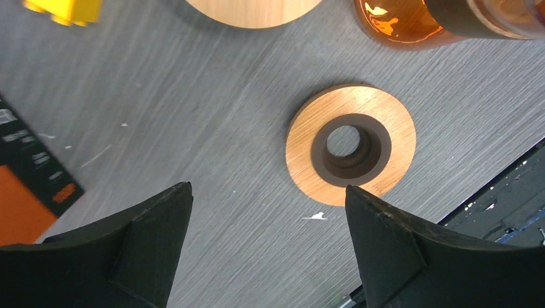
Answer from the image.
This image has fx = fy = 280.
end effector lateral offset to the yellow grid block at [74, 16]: 12.1 cm left
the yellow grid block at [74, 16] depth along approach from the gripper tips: 9.5 cm
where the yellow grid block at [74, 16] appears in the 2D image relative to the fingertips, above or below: above
